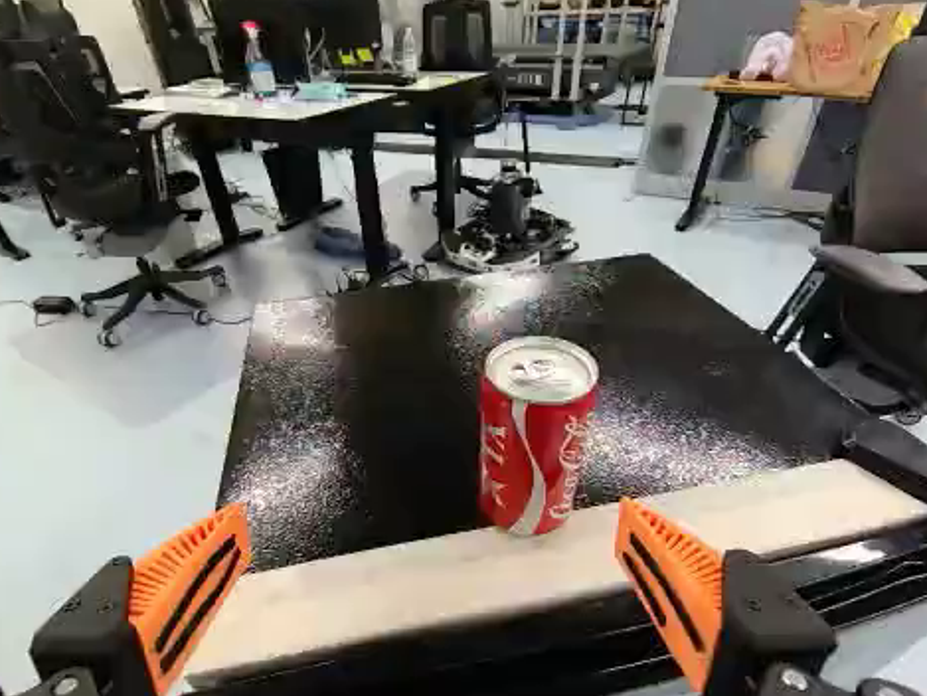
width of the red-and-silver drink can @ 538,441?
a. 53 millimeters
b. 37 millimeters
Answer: a. 53 millimeters
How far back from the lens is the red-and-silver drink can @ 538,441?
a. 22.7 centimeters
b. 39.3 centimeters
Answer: a. 22.7 centimeters
